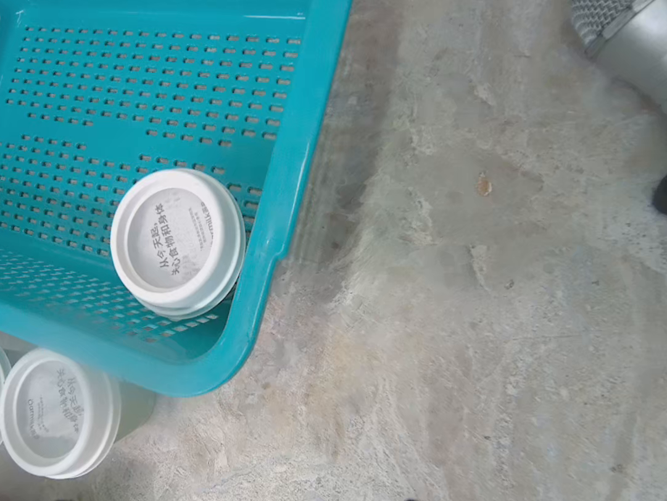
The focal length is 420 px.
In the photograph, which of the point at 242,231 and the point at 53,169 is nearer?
the point at 242,231

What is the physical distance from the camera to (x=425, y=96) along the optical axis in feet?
0.92

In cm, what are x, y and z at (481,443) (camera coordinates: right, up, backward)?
(7.6, -9.8, -24.2)

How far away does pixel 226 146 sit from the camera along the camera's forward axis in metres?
0.29

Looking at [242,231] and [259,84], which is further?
[259,84]

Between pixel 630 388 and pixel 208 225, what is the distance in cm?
22.4

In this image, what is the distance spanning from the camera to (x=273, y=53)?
0.30m

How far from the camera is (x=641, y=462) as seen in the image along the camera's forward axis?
9.24 inches

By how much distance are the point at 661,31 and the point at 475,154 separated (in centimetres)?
8.4

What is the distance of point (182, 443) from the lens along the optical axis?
25.7cm

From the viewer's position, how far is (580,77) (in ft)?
0.89

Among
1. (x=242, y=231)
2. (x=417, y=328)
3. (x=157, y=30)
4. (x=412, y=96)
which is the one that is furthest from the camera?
(x=157, y=30)

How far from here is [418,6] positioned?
29.2cm

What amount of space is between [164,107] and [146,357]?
20.5cm

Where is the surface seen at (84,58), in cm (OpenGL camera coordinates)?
(-20.5, 14.8, -31.5)

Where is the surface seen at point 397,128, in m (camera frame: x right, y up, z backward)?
(0.036, 0.069, -0.279)

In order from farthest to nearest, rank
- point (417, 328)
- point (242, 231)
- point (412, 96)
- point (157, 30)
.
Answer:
point (157, 30)
point (412, 96)
point (417, 328)
point (242, 231)

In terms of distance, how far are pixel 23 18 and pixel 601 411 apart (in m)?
0.49

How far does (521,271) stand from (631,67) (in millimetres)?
102

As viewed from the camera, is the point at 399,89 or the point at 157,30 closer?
the point at 399,89

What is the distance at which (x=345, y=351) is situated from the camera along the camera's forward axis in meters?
0.26

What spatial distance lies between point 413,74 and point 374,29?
4.0 centimetres

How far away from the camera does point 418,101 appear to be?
11.05 inches
